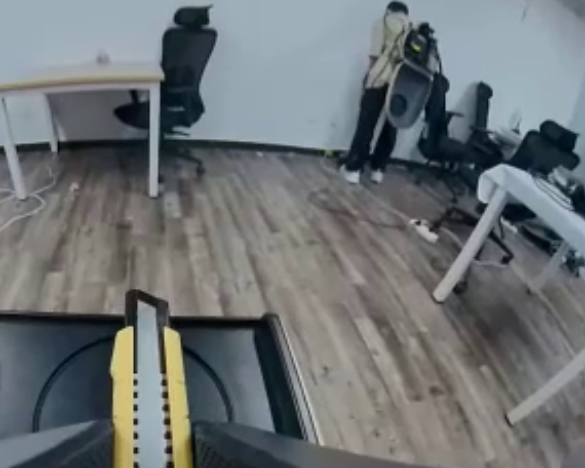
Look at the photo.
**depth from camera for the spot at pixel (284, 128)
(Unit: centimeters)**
About 300.1 cm from the camera.

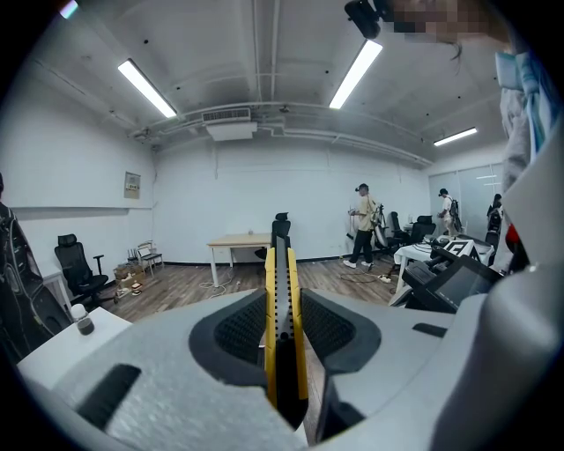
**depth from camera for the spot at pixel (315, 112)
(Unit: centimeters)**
About 225.8 cm from the camera.

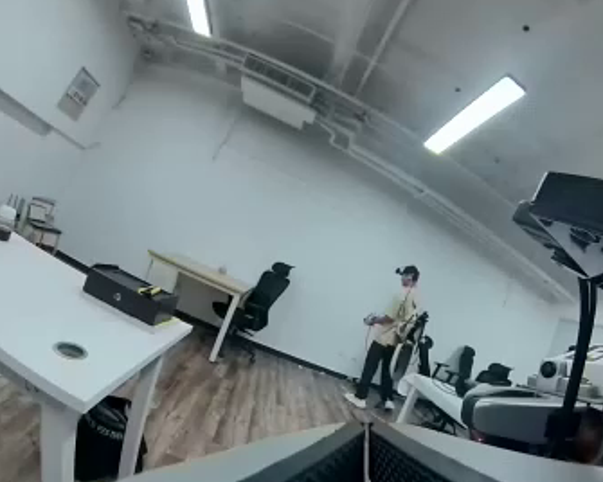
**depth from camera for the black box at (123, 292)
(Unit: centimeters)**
About 69.6 cm from the camera.

